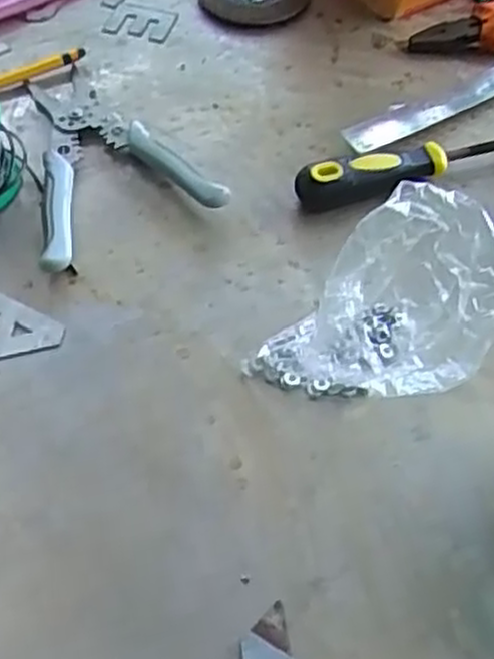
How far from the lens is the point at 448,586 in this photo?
1.335ft

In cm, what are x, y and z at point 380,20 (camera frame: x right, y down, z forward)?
(11.5, -26.8, 66.8)

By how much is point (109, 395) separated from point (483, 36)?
16.72 inches

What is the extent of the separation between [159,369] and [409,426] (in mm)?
149

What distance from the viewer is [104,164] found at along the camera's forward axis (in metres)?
0.567

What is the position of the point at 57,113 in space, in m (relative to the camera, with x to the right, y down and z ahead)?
(-0.141, -0.161, 0.584)

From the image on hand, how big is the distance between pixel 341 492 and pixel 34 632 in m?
0.168

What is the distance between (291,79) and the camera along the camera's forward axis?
619 millimetres

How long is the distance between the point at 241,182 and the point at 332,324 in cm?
15.2

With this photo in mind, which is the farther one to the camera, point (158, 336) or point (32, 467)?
point (158, 336)

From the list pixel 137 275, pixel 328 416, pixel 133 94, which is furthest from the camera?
pixel 133 94

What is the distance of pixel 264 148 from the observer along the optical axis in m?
0.586

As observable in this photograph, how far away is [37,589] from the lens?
0.405 meters

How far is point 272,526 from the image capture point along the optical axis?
0.424 meters

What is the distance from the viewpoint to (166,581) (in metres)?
0.408

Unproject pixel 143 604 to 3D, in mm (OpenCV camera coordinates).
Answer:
(-51, 135, 402)

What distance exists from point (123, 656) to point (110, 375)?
0.506ft

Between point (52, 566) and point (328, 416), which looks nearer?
point (52, 566)

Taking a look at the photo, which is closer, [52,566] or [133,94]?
[52,566]

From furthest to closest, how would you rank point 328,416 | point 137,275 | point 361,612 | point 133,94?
point 133,94, point 137,275, point 328,416, point 361,612

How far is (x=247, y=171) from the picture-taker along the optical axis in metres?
0.567

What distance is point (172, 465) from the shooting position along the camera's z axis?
1.441 ft

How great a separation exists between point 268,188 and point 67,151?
14.4 cm
